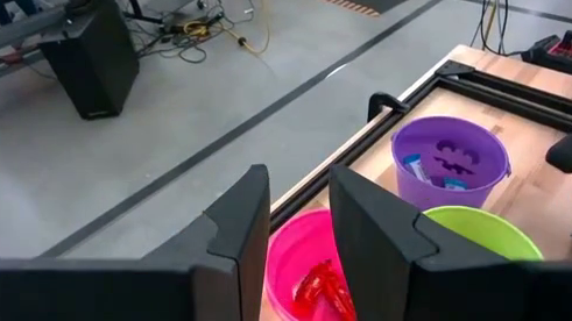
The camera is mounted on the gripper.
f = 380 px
How much left-right adjustment before the fingers are lined up with the green cup at [475, 223]?
I'd say 24.1 centimeters right.
would 50 centimeters of forward travel leave the gripper short of the green cup at [475, 223]
Yes or no?
no
The green cup at [475, 223]: does the gripper go up or down in its camera picture to point straight at it?
Needs to go down.
